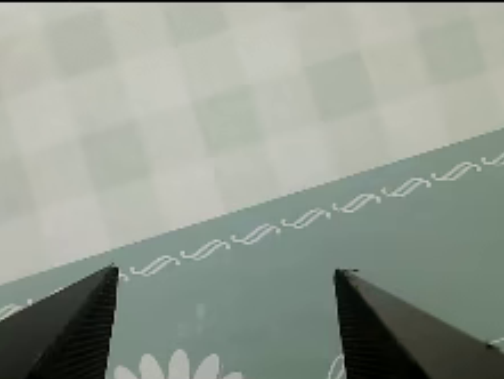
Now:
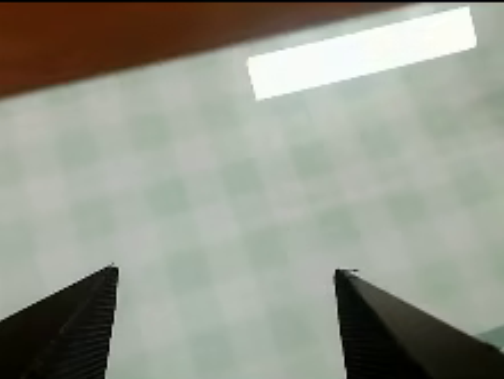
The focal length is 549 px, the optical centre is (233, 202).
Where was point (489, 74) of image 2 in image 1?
out of view
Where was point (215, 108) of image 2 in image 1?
out of view
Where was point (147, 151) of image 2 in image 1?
out of view
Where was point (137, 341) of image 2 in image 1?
[120, 116]
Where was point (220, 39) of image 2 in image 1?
out of view
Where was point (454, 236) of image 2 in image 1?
out of view
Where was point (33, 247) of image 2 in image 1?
out of view
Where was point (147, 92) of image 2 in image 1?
out of view
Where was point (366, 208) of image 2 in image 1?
out of view
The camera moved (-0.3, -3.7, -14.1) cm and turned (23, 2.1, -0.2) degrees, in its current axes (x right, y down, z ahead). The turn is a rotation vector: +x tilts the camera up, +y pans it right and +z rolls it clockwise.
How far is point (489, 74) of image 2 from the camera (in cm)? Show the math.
Same point in image 1: out of view, so can't triangulate
Depth by eye ~ 62.2 cm
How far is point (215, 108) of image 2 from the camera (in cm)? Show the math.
Same point in image 1: out of view, so can't triangulate
Depth by eye ~ 59.1 cm
